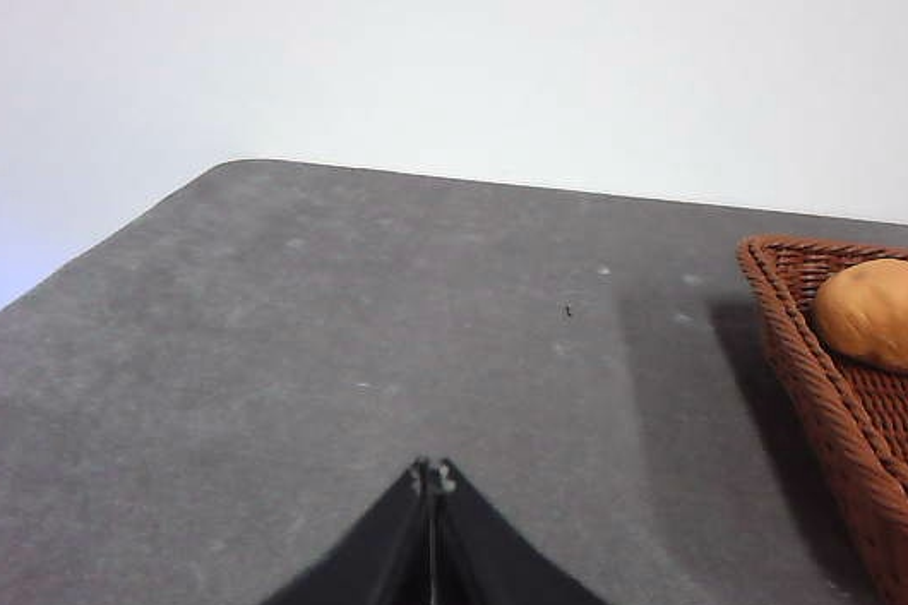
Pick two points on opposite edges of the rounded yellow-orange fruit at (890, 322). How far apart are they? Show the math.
Real size ≈ 6.1 cm
Endpoints: (890, 259), (890, 369)
Size in pixels = 369 - 259 = 110 px
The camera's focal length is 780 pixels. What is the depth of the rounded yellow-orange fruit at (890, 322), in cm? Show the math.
Depth = focal length · real size / size in pixels = 780 · 6.1 / 110 = 43.3 cm
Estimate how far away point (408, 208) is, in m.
0.681
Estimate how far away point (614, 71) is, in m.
0.706
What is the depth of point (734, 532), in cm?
33.3
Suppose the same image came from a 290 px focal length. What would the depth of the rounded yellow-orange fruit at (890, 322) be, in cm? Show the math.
Depth = focal length · real size / size in pixels = 290 · 6.1 / 110 = 16.1 cm
